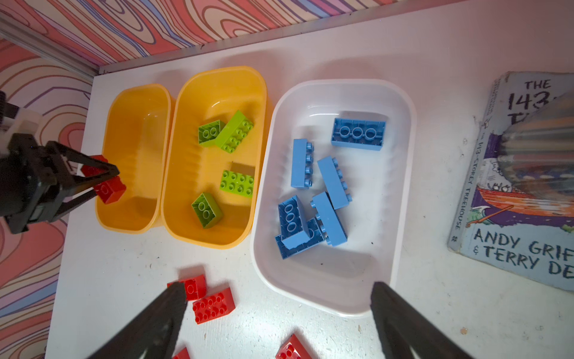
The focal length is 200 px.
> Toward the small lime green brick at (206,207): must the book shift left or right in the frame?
left
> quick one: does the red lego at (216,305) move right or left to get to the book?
right
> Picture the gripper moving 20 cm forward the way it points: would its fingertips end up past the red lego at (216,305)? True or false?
true
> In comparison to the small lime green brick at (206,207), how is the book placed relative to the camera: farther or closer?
closer
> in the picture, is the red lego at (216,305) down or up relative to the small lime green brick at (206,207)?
down
